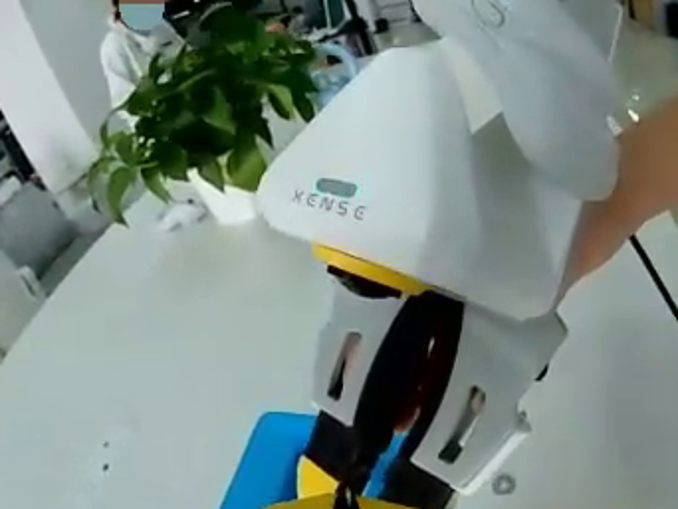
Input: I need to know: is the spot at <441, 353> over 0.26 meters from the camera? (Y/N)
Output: N
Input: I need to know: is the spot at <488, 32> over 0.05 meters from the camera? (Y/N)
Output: Y
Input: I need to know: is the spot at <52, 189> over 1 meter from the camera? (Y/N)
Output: Y
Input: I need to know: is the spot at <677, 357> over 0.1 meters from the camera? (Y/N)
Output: Y
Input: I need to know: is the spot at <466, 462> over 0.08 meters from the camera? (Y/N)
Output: Y
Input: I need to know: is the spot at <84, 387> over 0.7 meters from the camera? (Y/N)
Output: N
